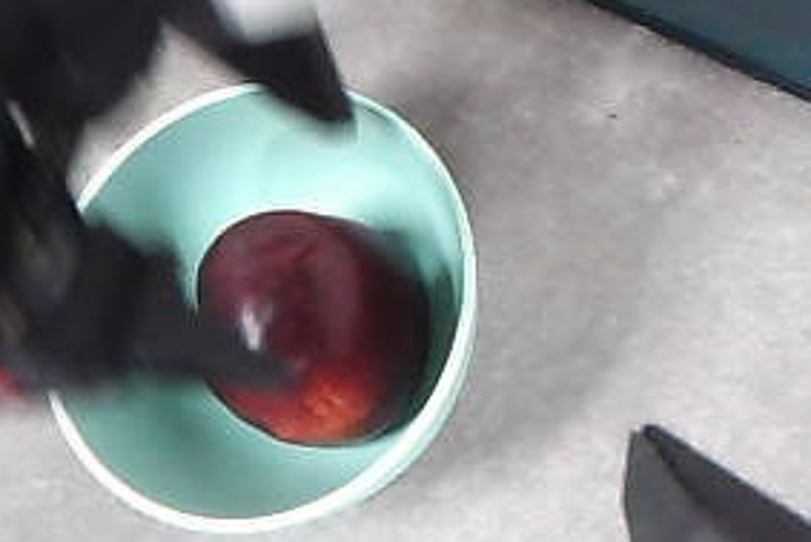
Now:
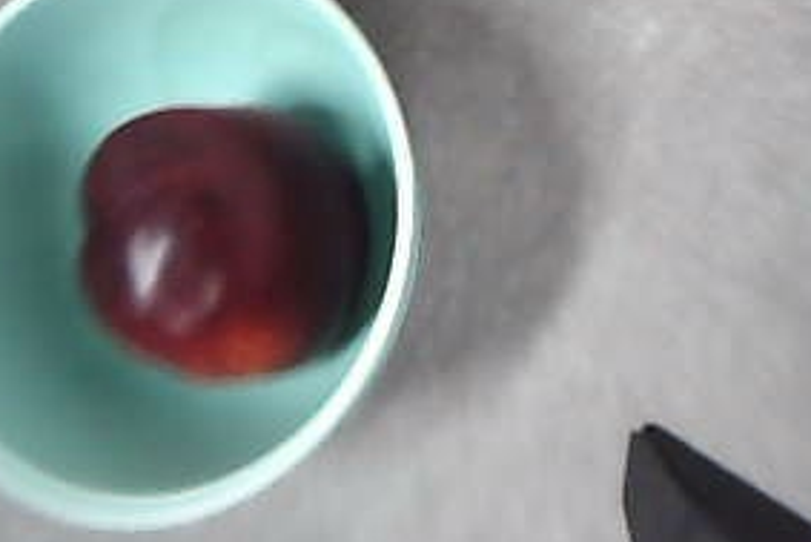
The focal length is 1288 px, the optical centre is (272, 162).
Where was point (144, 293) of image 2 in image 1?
[243, 351]
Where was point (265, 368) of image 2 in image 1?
[336, 434]
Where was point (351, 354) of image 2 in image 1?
[408, 425]
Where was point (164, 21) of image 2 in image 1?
[273, 151]
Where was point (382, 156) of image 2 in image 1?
[444, 268]
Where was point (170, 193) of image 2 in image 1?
[274, 272]
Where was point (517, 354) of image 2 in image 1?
[550, 439]
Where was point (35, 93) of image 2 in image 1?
[162, 203]
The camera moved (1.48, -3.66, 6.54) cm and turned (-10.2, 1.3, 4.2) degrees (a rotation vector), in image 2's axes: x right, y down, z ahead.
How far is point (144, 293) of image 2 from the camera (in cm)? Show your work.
Match in image 1: (243, 351)
Lens distortion: small
Corrected for the turn = (243, 351) rotated by (10.2, -1.3, -4.2) degrees = (220, 123)
Parallax in y = 123 - 293 = -170 px
Pixels from centre = 123 - 162 = -39 px
Depth = (focal length * move down - pixels from centre * move ahead) / parallax = (1288 * (-3.66) - (-39) * 6.54) / (-170) = (-4714.08 - (-255.06)) / (-170) = -4459.02 / (-170) = 26.2 cm
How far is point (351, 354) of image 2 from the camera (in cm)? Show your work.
Match in image 1: (408, 425)
Lens distortion: small
Corrected for the turn = (408, 425) rotated by (10.2, -1.3, -4.2) degrees = (386, 183)
Parallax in y = 183 - 354 = -171 px
Pixels from centre = 183 - 162 = 21 px
Depth = (focal length * move down - pixels from centre * move ahead) / parallax = (1288 * (-3.66) - 21 * 6.54) / (-171) = (-4714.08 - 137.34) / (-171) = -4851.42 / (-171) = 28.4 cm
